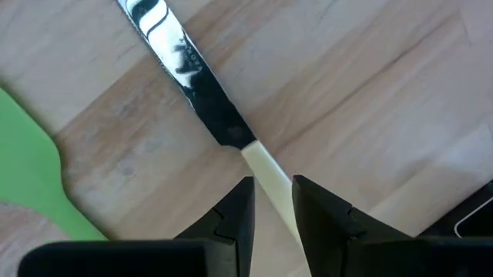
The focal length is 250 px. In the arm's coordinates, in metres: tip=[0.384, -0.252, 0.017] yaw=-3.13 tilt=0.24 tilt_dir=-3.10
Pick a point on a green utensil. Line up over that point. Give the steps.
Green utensil: pixel (31, 188)
Where the gripper would land: (260, 168)
Error right in the picture ≈ -0.102 m
Error up in the picture ≈ -0.001 m
Picture right, in the arm's axes = (cos(yaw), sin(yaw)) = (cos(-3.13), sin(-3.13)) = (-1.000, -0.012)
Picture up, in the arm's axes = (-sin(yaw), cos(yaw)) = (0.012, -1.000)
Move = error right × picture right + error up × picture up = -0.102 × (-1.000, -0.012) + (-0.001) × (0.012, -1.000) = (0.102, 0.002) m
Goal = tip + move = (0.384, -0.252) + (0.102, 0.002) = (0.486, -0.250) m
Length of the move = √(0.102² + 0.002²) = 0.102 m
Lined up before moving (within 0.02 m)? 0.102 ≥ 0.02, so no
